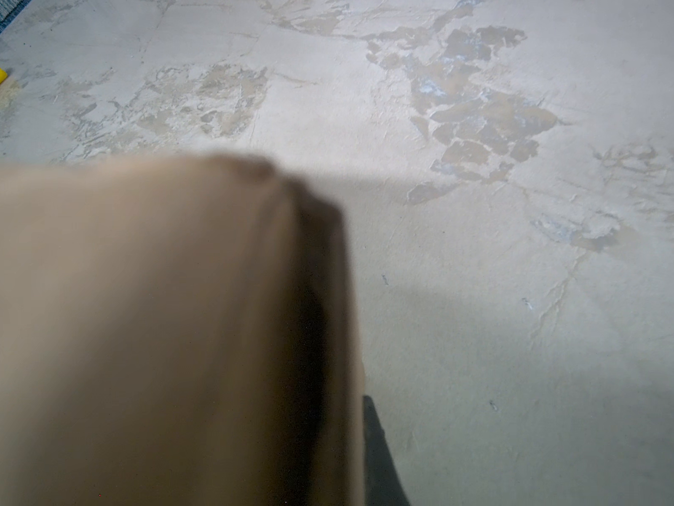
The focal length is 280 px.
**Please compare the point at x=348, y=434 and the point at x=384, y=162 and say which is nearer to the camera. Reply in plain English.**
The point at x=348, y=434 and the point at x=384, y=162 differ in depth, and the closer of them is the point at x=348, y=434.

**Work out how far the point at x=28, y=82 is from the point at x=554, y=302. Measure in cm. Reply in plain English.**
The direct distance between the point at x=28, y=82 and the point at x=554, y=302 works out to 55.1 cm.

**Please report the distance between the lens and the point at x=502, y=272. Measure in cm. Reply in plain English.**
Seen from the camera, the point at x=502, y=272 lies at a depth of 16.1 cm.

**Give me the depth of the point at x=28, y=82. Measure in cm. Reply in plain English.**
The range from the camera to the point at x=28, y=82 is 34.2 cm.

